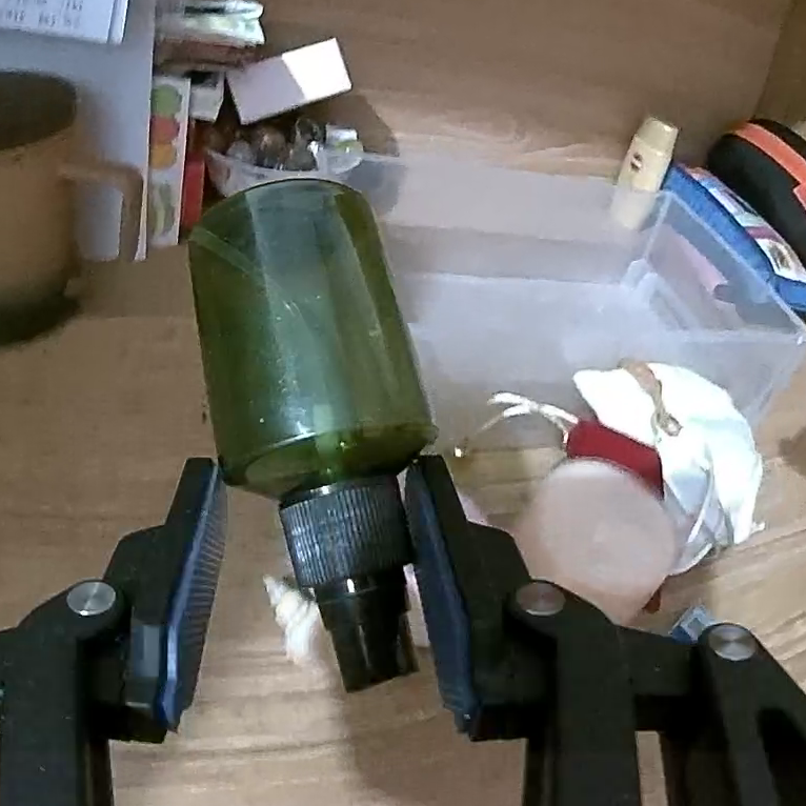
What width must the gripper clear to close on the green bottle at (316, 395)?
1) 37 mm
2) 25 mm
Answer: 1
What's the 3D distance the white drawstring pouch at (666, 409) to the green bottle at (316, 395)?
1) 204 mm
2) 111 mm
Answer: 1
What is the depth value of the green bottle at (316, 395)?
1) 35 mm
2) 176 mm
3) 60 mm
4) 102 mm
Answer: 4
